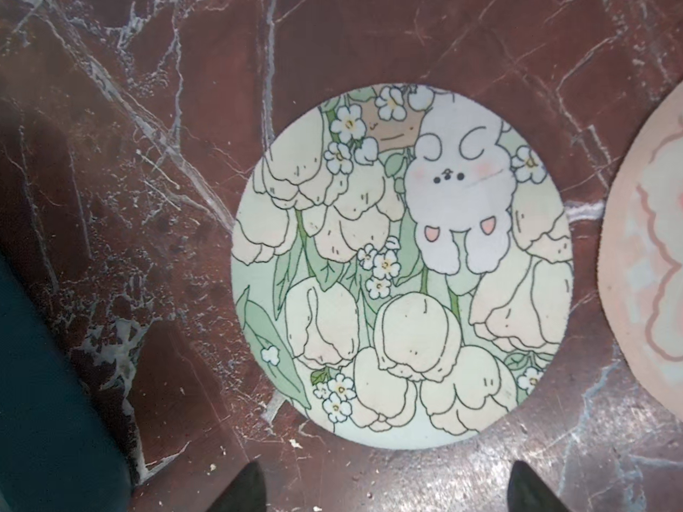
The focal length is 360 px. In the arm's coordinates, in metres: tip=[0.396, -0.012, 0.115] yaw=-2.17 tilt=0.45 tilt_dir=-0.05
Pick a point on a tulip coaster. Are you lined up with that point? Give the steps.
Tulip coaster: at (401, 268)
Where the gripper would land: (432, 360)
Error right in the image: about -0.017 m
Error up in the image: about 0.044 m
Image right, in the arm's axes = (cos(yaw), sin(yaw)) = (cos(-2.17), sin(-2.17)) = (-0.564, -0.826)
Image up, in the arm's axes = (-sin(yaw), cos(yaw)) = (0.826, -0.564)
Move = error right * image right + error up * image up = -0.017 * (-0.564, -0.826) + 0.044 * (0.826, -0.564) = (0.046, -0.011) m
Goal = tip + move = (0.396, -0.012) + (0.046, -0.011) = (0.442, -0.023) m
Length of the move = sqrt(0.046^2 + (-0.011)^2) = 0.047 m
Lined up (within 0.02 m)? 0.047 >= 0.02, so no
